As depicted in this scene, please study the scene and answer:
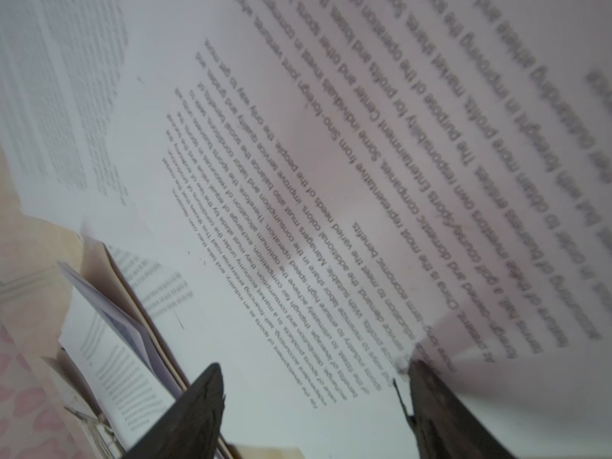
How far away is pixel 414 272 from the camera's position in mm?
85

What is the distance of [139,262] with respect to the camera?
179 mm

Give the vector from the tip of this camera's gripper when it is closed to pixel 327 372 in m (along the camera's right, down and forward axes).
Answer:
(0.008, 0.012, 0.026)

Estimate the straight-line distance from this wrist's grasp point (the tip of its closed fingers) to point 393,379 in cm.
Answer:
3.4

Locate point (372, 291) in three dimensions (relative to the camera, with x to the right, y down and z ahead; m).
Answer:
(0.025, 0.022, 0.095)

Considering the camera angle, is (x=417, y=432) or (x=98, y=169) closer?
(x=417, y=432)

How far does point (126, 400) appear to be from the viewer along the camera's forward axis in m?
0.285

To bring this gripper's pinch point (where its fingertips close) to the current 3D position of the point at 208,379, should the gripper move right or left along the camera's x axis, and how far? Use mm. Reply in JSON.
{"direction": "left", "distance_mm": 34}

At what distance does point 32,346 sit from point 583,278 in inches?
29.57

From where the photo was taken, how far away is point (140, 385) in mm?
244

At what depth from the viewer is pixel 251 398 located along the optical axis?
0.527 ft

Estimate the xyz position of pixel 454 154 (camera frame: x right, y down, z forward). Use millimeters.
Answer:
(41, -19, 69)

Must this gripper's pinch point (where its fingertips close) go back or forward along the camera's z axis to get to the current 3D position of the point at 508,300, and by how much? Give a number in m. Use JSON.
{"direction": "back", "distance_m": 0.021}

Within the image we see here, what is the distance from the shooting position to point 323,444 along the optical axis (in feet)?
0.452

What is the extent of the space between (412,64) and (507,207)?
44 millimetres

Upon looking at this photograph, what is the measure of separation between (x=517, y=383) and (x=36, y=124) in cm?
31.3

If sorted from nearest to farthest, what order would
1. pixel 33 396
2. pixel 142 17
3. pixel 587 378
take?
1. pixel 587 378
2. pixel 142 17
3. pixel 33 396

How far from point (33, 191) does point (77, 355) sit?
0.643 ft

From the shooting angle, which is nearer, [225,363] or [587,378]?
[587,378]

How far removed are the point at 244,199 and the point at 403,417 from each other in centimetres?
10.9

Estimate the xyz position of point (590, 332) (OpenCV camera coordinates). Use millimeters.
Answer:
(76, 26, 65)

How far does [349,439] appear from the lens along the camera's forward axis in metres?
0.126

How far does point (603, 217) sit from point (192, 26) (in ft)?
0.462

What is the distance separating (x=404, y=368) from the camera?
98mm

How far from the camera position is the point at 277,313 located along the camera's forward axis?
0.410 feet

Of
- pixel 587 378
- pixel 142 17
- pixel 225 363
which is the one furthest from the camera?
pixel 225 363

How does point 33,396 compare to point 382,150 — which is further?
point 33,396
